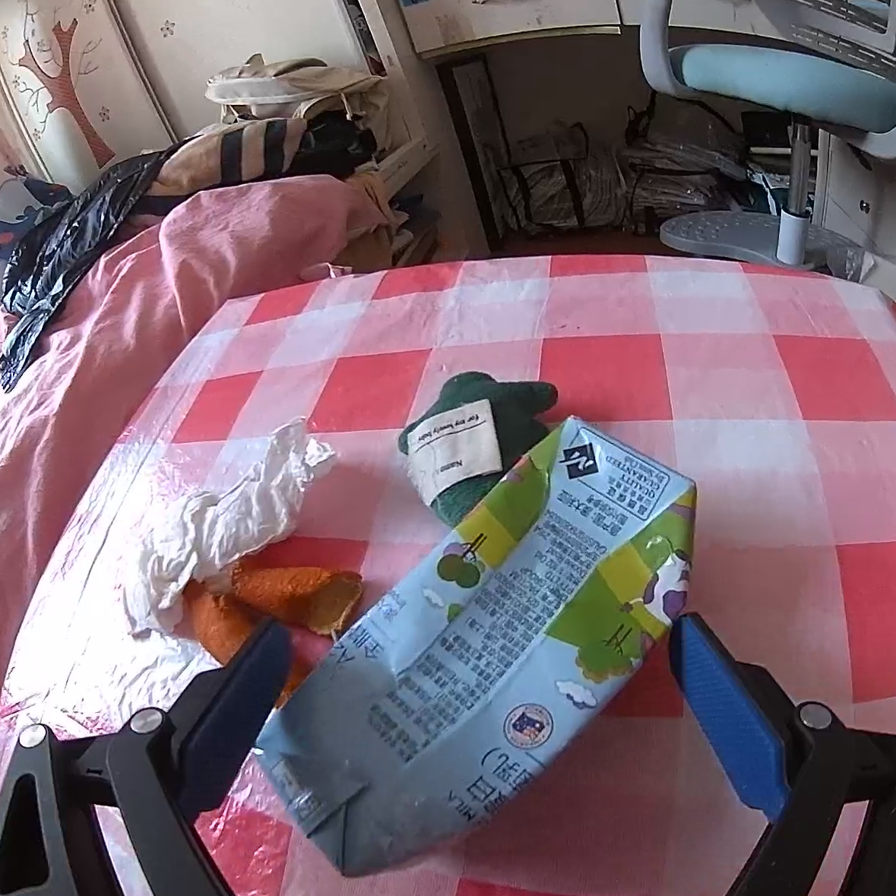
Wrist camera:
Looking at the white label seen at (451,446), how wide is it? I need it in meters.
0.032 meters
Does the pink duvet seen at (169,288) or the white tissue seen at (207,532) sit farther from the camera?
the pink duvet
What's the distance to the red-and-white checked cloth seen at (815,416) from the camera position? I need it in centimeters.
14.9 centimeters
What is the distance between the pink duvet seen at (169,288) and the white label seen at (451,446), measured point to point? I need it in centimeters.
38.9 centimeters
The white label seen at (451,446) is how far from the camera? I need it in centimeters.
15.3 centimeters
